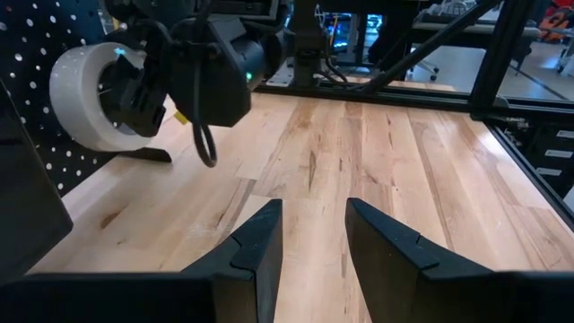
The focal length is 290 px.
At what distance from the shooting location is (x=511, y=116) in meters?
0.566

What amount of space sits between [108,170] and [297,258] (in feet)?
0.956

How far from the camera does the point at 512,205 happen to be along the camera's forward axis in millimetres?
350

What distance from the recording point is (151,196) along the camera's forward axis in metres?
0.350

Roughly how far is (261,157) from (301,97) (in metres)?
0.259

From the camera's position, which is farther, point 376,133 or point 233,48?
point 376,133

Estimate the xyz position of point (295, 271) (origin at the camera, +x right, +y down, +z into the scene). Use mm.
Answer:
(6, 98, 266)

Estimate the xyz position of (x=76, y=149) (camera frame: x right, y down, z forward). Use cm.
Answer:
(-22.0, -1.5, 29.7)

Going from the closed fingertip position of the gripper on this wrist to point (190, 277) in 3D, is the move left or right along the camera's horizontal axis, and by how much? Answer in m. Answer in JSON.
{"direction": "left", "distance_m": 0.022}

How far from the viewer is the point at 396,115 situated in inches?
22.39

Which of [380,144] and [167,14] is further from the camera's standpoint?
[380,144]

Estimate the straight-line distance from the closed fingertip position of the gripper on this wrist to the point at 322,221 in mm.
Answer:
218

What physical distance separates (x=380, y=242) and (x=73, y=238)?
0.329m

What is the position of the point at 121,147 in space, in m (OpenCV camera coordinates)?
(-0.160, -0.016, 0.275)

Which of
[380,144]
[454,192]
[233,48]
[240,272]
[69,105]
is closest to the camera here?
[240,272]

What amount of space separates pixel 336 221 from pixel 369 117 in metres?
0.304

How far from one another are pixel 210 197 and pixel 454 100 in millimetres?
532

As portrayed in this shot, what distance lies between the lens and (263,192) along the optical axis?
36.0 centimetres

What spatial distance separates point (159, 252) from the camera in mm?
279

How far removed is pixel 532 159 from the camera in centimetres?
59.1

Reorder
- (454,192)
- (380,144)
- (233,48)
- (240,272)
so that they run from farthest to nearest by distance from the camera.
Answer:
1. (380,144)
2. (454,192)
3. (233,48)
4. (240,272)

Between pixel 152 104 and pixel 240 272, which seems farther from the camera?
pixel 152 104

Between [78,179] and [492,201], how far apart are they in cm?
47.6

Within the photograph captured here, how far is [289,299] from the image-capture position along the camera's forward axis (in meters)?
0.243

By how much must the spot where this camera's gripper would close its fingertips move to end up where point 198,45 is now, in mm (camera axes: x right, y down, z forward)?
(-72, -100, 88)

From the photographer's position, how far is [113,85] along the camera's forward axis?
0.257 meters

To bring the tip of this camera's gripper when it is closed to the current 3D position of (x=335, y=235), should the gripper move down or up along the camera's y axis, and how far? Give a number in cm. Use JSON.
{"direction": "down", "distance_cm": 5.5}
